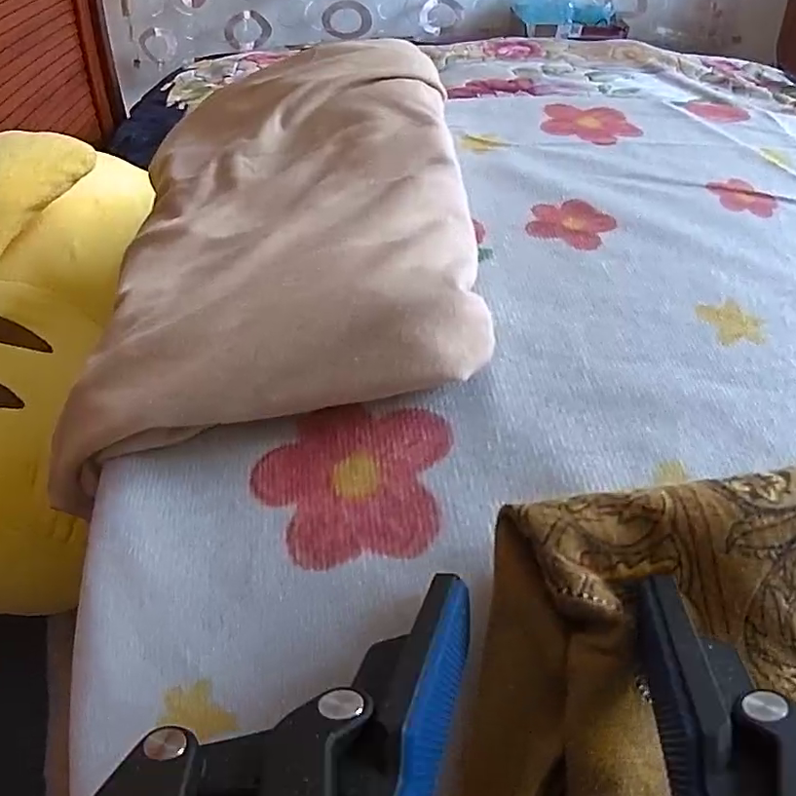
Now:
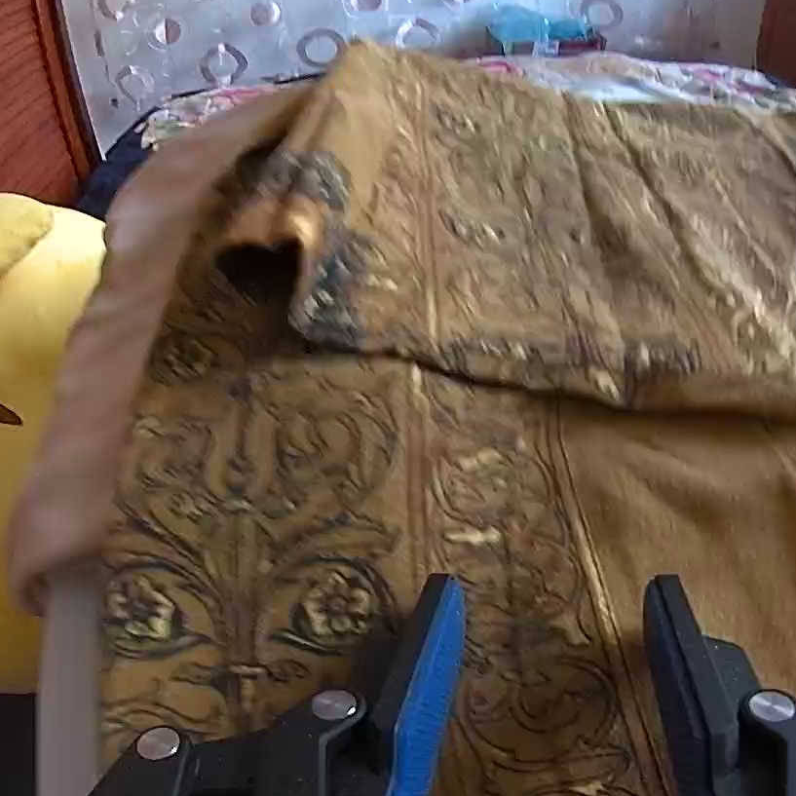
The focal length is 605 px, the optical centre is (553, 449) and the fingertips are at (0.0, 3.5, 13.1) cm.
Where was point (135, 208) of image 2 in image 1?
[192, 143]
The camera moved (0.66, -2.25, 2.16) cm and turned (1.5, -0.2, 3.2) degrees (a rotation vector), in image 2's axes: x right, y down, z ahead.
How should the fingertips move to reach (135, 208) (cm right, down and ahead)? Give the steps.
Same point in image 1: (192, 143)
Lens distortion: too large to triangulate
Depth by eye ≈ 21.3 cm
Right of the camera ≈ -19.3 cm
Down from the camera ≈ -11.2 cm
From the fingertips = (right, down, depth) - fingertips = (-19.3, -11.2, 21.3) - (0.0, 3.5, 13.1) = (-19.3, -14.7, 8.2) cm
Between the fingers? no
